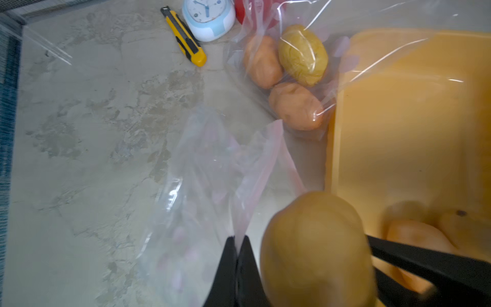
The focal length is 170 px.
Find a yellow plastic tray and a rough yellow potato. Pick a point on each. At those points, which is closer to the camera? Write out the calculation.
Yellow plastic tray: pixel (410, 134), depth ≈ 28.5 cm
Rough yellow potato: pixel (302, 52), depth ≈ 23.9 cm
Compare the depths: 23.9 < 28.5
Closer: rough yellow potato
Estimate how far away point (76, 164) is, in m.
0.339
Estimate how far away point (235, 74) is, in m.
0.339
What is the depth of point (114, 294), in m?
0.290
